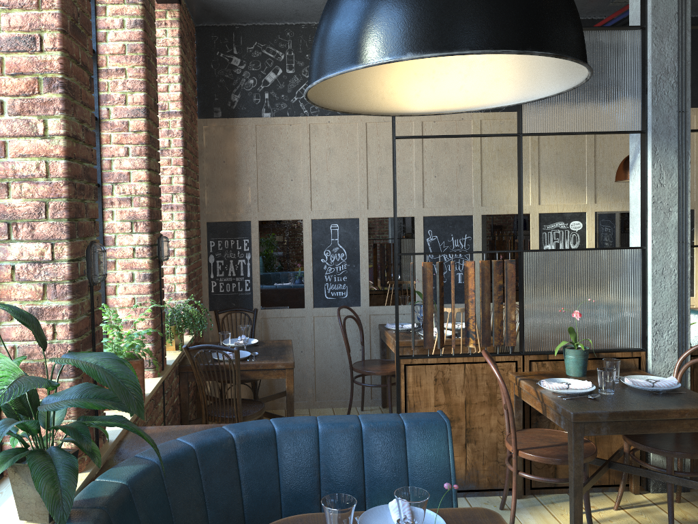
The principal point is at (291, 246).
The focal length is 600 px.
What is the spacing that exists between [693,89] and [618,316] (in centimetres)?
294

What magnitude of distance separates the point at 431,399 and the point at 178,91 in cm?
271

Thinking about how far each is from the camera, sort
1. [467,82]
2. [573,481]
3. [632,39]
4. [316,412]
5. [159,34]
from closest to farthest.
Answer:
[467,82], [573,481], [632,39], [159,34], [316,412]

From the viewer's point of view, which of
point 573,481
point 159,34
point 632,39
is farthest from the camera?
point 159,34

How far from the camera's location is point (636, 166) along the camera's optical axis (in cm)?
354

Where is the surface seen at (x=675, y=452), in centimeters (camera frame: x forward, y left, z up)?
(293, -188, -101)

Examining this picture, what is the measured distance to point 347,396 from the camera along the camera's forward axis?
5.24 metres

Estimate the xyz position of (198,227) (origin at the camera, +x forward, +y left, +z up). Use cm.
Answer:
(502, 78, 16)

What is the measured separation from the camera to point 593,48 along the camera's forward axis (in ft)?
11.3

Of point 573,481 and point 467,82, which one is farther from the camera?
point 573,481

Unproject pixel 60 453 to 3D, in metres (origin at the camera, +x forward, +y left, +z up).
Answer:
(1.58, 0.61, -0.54)

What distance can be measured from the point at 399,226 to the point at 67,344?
3.68 meters

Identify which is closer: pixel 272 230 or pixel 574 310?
pixel 574 310

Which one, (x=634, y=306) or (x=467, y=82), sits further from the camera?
(x=634, y=306)

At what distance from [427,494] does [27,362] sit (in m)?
1.30

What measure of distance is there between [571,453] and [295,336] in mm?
2762

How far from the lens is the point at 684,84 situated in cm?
339

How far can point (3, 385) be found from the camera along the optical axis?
1307 millimetres

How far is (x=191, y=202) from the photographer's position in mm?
4618

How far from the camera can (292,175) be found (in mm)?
5155

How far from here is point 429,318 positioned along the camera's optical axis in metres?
3.46

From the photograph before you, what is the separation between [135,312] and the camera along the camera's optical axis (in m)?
3.15

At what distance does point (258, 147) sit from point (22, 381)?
397 centimetres
